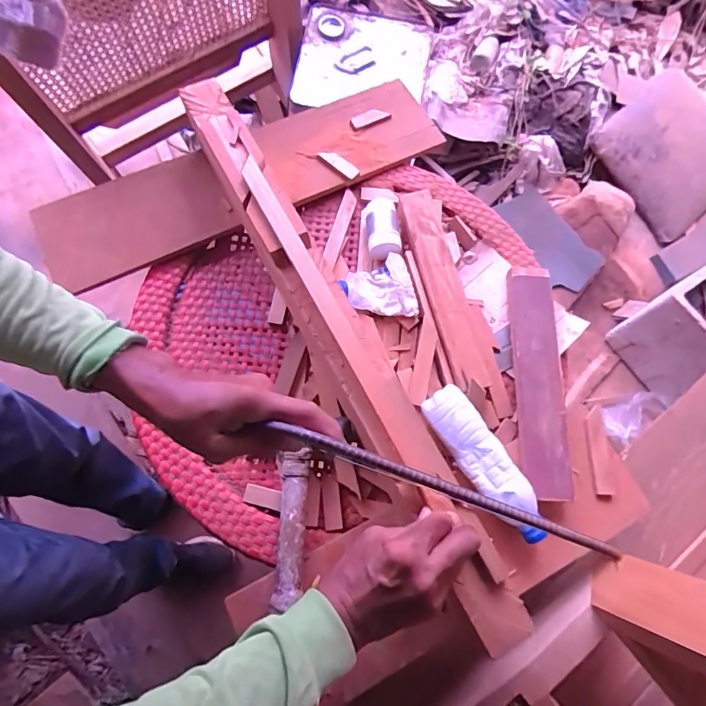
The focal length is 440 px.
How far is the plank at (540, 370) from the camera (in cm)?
57.5
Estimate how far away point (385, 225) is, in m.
0.610
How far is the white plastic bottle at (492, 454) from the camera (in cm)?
52.5
